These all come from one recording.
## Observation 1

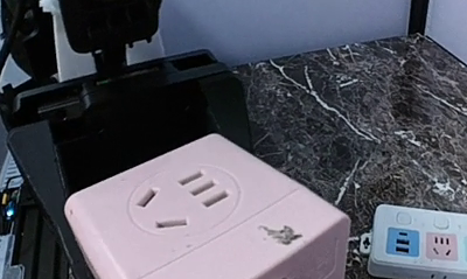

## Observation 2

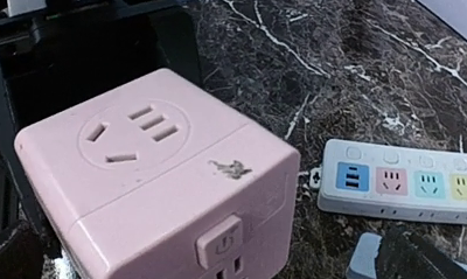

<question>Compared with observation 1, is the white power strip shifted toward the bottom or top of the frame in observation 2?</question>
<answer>Top</answer>
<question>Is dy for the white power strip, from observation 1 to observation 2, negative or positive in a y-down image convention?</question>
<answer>Negative</answer>
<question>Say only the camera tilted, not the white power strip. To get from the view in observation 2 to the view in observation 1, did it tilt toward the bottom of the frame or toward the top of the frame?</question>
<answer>Toward the top of the frame</answer>
